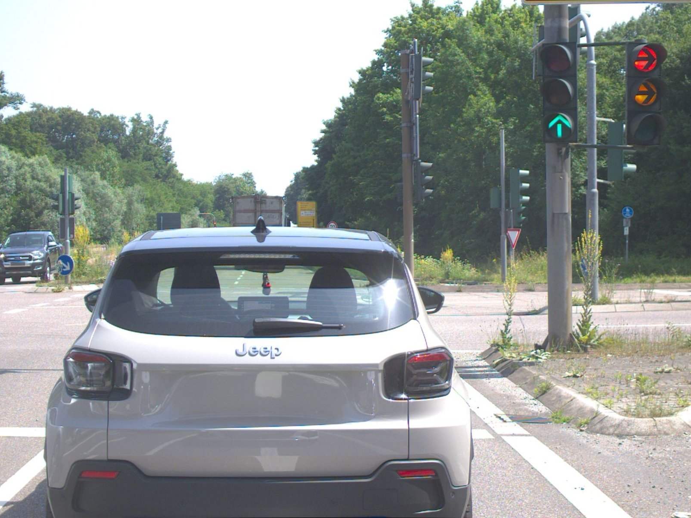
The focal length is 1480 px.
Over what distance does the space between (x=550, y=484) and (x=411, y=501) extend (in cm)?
367

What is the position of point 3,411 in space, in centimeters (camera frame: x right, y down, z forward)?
(-291, 129, 1256)

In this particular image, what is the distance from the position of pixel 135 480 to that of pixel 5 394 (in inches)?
342

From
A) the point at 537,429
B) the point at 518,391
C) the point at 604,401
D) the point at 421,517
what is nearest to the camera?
the point at 421,517

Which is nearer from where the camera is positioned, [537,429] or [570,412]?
[537,429]

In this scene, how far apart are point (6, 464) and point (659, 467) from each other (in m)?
4.29

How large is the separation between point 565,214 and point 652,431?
53.8 metres

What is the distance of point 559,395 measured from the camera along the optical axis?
13508mm

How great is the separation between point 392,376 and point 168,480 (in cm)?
93

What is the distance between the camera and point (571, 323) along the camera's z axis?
24.3 meters

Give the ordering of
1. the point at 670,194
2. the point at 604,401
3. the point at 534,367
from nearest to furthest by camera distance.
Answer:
the point at 604,401 → the point at 534,367 → the point at 670,194

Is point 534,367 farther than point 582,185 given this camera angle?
No

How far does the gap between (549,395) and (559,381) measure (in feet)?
1.04

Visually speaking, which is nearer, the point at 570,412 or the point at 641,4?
the point at 570,412

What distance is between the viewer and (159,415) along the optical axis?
220 inches

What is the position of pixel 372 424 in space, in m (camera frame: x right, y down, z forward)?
(0.10, 0.62, 5.59)

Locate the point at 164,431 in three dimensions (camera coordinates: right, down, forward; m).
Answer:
(-0.67, 0.63, 5.44)

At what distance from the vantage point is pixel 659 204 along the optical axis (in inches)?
2310

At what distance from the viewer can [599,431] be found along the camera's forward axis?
11.5m

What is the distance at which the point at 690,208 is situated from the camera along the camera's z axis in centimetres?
5734

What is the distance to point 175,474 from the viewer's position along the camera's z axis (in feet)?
18.1

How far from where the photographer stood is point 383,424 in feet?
18.3

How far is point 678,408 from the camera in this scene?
11919mm
